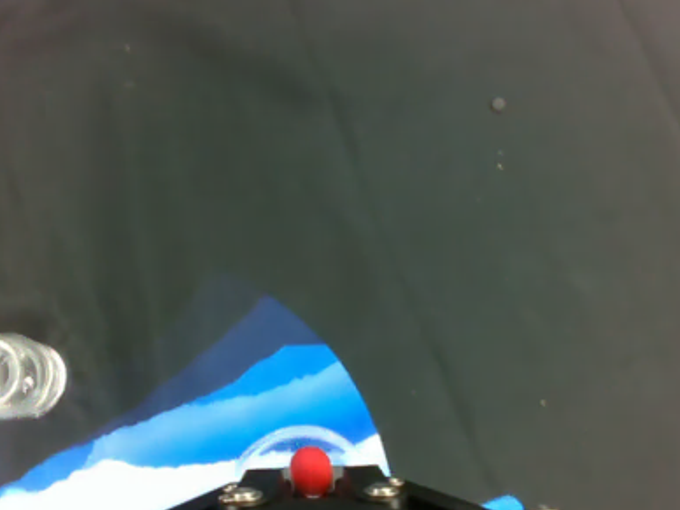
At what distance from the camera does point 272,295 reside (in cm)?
50.6

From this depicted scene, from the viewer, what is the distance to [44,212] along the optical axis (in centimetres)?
50.8

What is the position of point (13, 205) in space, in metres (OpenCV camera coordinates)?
(-0.211, -0.032, 0.508)

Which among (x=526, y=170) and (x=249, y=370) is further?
(x=526, y=170)

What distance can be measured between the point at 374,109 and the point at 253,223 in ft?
0.369

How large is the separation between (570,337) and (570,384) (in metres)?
0.030

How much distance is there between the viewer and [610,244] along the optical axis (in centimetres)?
52.3

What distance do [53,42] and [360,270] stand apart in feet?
0.840

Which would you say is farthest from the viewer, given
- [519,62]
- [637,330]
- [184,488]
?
[519,62]

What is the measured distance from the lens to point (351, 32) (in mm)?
545

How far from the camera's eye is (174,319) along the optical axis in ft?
1.638

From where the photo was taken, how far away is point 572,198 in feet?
1.734

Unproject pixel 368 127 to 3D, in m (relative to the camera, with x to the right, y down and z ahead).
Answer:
(0.019, -0.085, 0.532)

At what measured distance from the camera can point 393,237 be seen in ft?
1.698

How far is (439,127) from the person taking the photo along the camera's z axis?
53.5 cm

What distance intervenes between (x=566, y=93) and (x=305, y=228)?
20.0 cm

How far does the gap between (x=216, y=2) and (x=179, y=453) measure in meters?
0.301

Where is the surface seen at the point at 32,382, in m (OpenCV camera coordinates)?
(-0.172, 0.072, 0.438)

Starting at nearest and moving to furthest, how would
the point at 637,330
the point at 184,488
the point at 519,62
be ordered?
the point at 184,488 → the point at 637,330 → the point at 519,62

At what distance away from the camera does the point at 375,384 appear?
0.497 metres

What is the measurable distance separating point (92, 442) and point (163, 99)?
0.744 ft

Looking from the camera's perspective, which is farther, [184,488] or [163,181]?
[163,181]
